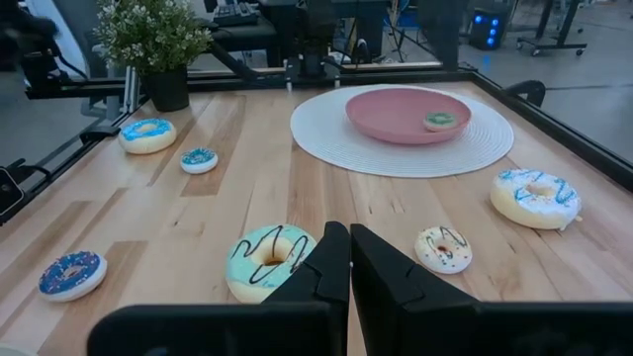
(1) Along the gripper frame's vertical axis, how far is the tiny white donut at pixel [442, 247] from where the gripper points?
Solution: 10.3 cm down.
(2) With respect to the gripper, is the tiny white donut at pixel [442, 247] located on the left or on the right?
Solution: Right.
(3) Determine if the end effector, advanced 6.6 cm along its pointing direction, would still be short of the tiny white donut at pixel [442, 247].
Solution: Yep.
